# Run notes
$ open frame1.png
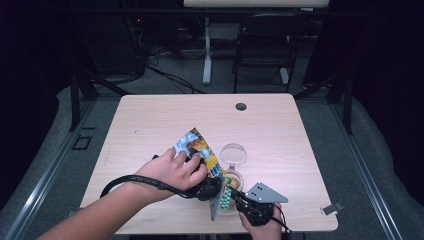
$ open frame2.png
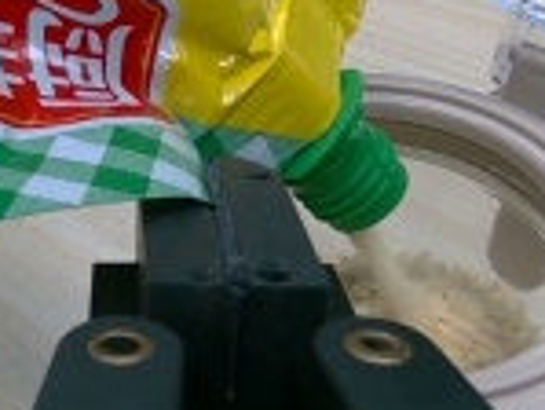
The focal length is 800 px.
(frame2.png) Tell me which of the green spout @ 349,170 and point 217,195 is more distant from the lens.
green spout @ 349,170

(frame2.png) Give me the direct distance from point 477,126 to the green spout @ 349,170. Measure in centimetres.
4.1

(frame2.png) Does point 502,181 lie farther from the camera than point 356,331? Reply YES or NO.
YES

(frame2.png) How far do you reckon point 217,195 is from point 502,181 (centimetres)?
7.7

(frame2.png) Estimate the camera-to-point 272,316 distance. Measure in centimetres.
8.1

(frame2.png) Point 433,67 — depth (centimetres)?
32.6

